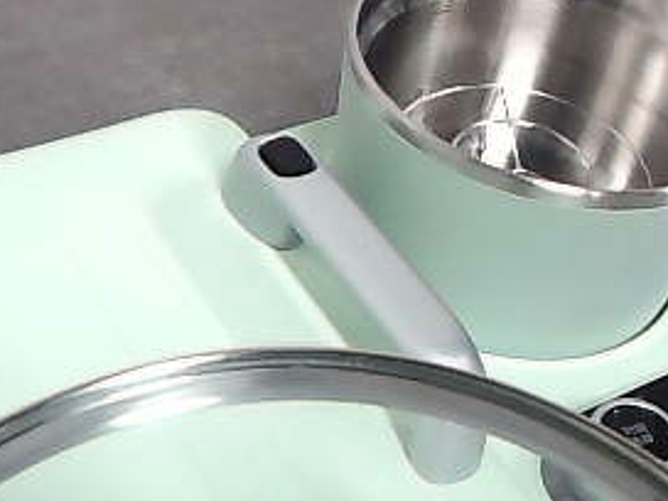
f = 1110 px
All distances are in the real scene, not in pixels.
Q1. Find the distance between the point at x=622, y=99 and the point at x=605, y=8.
A1. 3.8 centimetres

Q2. Can you tell me whether the point at x=423, y=77 or the point at x=531, y=403 is closer to the camera?
A2. the point at x=531, y=403

Q3. How far into the scene is the point at x=146, y=465, counting from the camera?
A3. 32.3 centimetres

Q4. does the camera sit more than 40 centimetres from the point at x=605, y=8
True or false?
A4. true

